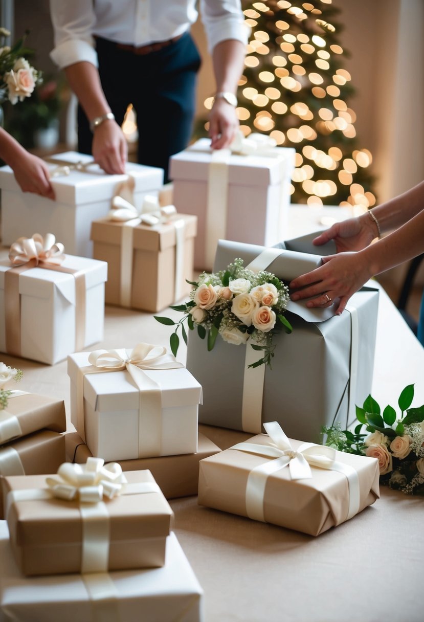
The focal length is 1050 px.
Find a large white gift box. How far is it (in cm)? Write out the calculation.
Pixel: (133, 403)
Edge pixels: (71, 382), (197, 424)
Apparent span = √((197 − 71)² + (424 − 382)²) = 133 px
Physical span ≈ 23.7 cm
Depth = focal length × physical span / apparent span = 1050 × 23.7 / 133 = 187.1 cm
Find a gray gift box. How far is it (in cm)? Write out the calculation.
Pixel: (296, 362)
Edge pixels: (216, 425), (371, 282)
Apparent span = √((371 − 216)² + (425 − 282)²) = 211 px
Physical span ≈ 41.6 cm
Depth = focal length × physical span / apparent span = 1050 × 41.6 / 211 = 207.0 cm
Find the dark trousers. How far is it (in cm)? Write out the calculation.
Pixel: (150, 96)
Edge pixels: (150, 52), (164, 181)
Apparent span = √((164 − 150)² + (181 − 52)²) = 130 px
Physical span ≈ 39.7 cm
Depth = focal length × physical span / apparent span = 1050 × 39.7 / 130 = 320.7 cm
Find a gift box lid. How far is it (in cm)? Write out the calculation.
Pixel: (127, 390)
Edge pixels: (71, 380), (201, 392)
Apparent span = √((201 − 71)² + (392 − 380)²) = 131 px
Physical span ≈ 23.2 cm
Depth = focal length × physical span / apparent span = 1050 × 23.2 / 131 = 186.0 cm
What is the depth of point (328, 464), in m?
1.84
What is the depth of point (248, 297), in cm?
198.6
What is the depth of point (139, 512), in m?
1.62
